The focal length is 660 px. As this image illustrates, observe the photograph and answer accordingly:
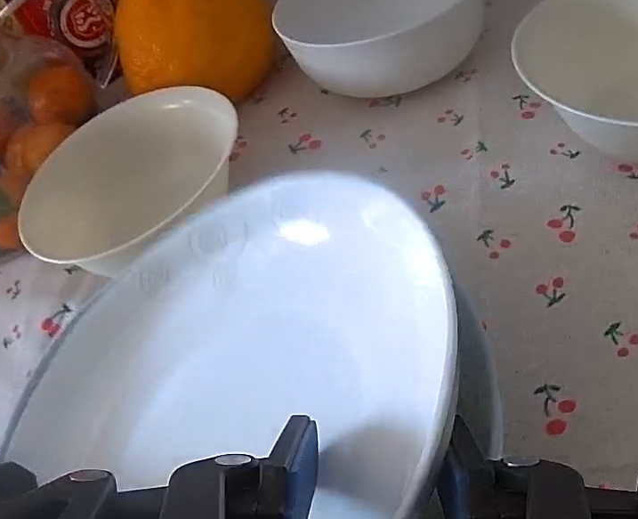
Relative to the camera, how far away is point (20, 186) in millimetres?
342

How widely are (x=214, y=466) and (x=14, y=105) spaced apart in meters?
0.308

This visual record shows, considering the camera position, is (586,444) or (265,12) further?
(265,12)

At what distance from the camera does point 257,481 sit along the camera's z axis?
100 mm

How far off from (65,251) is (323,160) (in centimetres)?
13.0

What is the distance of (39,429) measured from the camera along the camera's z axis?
0.199 metres

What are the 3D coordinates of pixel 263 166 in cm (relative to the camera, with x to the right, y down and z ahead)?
(-2.8, -4.7, 33.4)

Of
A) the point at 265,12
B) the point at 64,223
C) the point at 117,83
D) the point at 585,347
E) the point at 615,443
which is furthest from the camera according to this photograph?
the point at 117,83

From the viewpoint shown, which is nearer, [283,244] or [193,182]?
[283,244]

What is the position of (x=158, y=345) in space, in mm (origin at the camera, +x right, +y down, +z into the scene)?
(-52, 28, 210)

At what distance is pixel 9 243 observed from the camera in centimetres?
35.2

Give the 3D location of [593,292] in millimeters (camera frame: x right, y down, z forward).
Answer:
(97, 12, 222)

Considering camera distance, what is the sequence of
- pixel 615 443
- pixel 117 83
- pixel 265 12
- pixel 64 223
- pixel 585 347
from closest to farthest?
pixel 615 443, pixel 585 347, pixel 64 223, pixel 265 12, pixel 117 83

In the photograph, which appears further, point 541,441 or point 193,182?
point 193,182

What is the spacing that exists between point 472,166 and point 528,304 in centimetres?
7.8

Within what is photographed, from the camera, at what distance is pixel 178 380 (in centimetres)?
20.4

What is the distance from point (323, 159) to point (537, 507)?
0.845ft

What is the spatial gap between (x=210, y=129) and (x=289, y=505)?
24.4 cm

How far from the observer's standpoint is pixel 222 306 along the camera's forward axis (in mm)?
207

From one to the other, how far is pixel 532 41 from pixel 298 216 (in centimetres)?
14.5

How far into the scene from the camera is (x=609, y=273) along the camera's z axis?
224 mm

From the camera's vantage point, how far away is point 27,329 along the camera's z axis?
31.3 centimetres

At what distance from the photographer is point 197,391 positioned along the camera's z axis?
197 millimetres
